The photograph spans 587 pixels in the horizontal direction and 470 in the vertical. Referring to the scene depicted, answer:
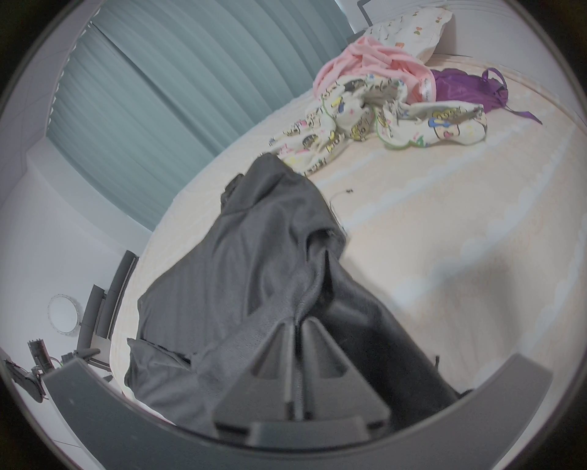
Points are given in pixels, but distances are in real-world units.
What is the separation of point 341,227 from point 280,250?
0.210ft

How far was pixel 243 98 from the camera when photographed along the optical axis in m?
1.010

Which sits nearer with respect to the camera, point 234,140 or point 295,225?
point 295,225

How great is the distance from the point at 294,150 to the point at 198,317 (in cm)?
27.7

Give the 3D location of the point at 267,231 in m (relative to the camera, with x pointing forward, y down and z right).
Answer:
(0.180, -0.005, -0.029)

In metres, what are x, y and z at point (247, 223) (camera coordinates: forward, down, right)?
(0.223, -0.017, -0.067)

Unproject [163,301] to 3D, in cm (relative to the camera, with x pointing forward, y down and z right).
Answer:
(26.3, 14.1, -27.8)

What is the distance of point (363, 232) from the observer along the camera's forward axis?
0.130 m

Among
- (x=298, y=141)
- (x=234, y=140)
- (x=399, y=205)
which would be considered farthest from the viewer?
(x=234, y=140)

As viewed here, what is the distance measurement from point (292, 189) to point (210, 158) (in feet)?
5.175

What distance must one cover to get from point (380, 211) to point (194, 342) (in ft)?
0.843

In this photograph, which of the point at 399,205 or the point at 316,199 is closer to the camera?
the point at 399,205

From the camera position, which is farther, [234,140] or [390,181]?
[234,140]

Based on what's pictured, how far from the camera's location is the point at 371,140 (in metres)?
0.195

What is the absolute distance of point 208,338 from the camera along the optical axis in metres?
0.147

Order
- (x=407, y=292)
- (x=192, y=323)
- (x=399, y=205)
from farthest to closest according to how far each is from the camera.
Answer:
1. (x=192, y=323)
2. (x=399, y=205)
3. (x=407, y=292)

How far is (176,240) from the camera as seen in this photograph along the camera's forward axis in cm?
43.2

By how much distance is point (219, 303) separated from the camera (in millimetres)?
167

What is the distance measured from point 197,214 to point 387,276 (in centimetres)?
49.5

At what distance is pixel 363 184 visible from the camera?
15.8 centimetres

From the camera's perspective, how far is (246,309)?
0.136 meters

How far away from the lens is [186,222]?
0.472 metres

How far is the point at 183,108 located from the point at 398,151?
5.485ft
